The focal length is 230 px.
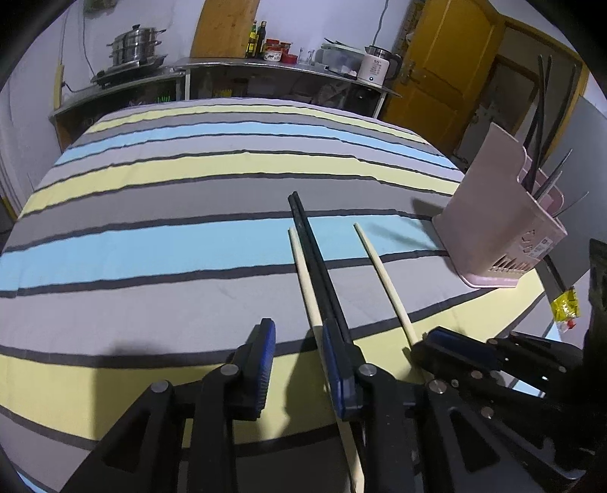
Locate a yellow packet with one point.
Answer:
(565, 303)

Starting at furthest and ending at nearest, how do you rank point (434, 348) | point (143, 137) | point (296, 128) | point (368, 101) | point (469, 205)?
point (368, 101) > point (296, 128) > point (143, 137) > point (469, 205) > point (434, 348)

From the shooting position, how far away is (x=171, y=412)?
0.056 m

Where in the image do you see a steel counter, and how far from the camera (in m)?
(266, 66), 0.716 m

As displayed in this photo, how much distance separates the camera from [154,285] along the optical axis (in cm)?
12.4

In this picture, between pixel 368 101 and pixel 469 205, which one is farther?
pixel 368 101

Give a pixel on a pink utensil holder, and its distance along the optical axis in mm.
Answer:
[493, 224], 153 mm

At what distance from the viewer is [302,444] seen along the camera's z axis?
0.303ft

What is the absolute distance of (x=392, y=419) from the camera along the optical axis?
5.2 centimetres

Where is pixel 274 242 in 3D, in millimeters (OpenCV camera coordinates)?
(-19, -16, 163)

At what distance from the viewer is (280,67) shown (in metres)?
0.735

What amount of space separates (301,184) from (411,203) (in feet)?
0.431

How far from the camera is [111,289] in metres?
0.113

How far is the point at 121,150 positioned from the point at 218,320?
0.257 meters

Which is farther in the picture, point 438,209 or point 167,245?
point 438,209

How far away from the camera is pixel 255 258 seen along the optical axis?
152 millimetres

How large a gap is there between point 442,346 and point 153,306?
175mm

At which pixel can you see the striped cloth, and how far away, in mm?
(171,247), 142 mm

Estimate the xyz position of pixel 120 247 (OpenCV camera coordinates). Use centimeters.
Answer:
(-13.0, -1.3, 13.1)

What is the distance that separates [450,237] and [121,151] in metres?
0.395

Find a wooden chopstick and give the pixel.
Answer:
(304, 273)

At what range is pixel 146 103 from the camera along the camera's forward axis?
69.6cm
